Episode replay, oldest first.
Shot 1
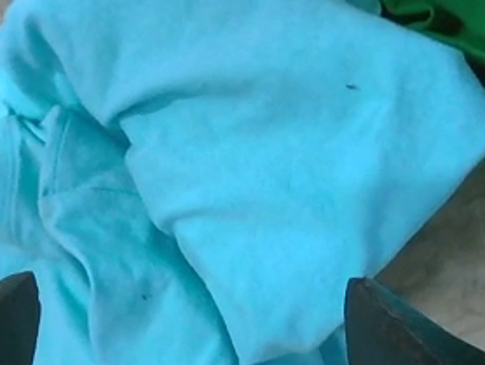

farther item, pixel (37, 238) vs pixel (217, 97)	pixel (37, 238)
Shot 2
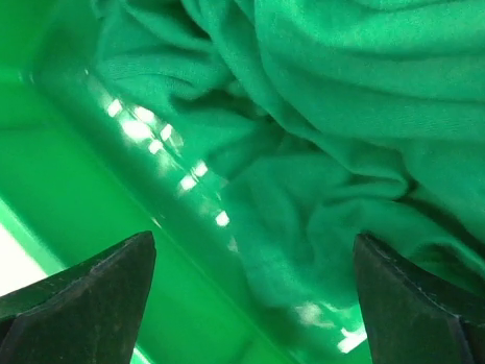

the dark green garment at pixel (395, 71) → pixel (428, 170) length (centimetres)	3.2
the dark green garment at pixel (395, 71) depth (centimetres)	9.2
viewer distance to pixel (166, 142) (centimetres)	19.5
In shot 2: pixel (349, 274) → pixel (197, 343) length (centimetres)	6.9
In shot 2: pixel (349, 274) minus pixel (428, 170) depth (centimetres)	4.0
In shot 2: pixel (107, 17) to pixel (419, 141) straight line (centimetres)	13.0
